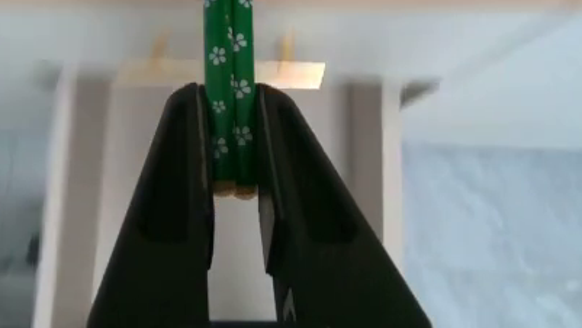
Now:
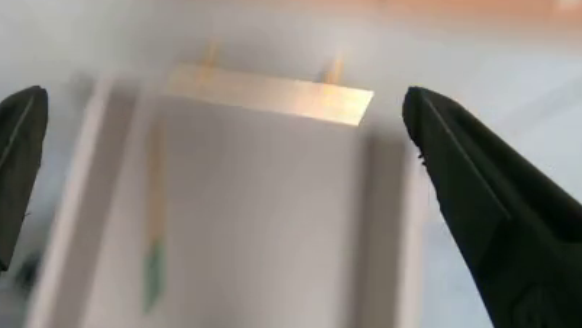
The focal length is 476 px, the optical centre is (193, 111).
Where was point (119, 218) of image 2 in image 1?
[112, 192]
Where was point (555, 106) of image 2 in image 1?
[501, 57]
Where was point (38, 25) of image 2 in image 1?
out of view
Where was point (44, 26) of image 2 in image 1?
out of view
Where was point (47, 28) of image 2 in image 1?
out of view
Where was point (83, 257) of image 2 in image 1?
[81, 236]
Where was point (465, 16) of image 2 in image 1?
out of view
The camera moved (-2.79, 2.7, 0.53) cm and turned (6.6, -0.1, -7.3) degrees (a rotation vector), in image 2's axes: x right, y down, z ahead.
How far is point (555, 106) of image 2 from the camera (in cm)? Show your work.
Match in image 1: (501, 57)
Lens distortion: small
Corrected for the turn = (501, 57) rotated by (-6.6, 0.1, 7.3) degrees = (503, 151)
Parallax in x = 503 - 555 = -52 px
Pixels from centre = 503 - 193 = 310 px
Depth = (focal length * move right - pixels from centre * move ahead) / parallax = (476 * (-2.79) - 310 * 0.53) / (-52) = (-1328.04 - 164.3) / (-52) = -1492.34 / (-52) = 28.7 cm
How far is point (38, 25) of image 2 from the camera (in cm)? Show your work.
Match in image 1: out of view, so can't triangulate
Depth ~ 30.9 cm
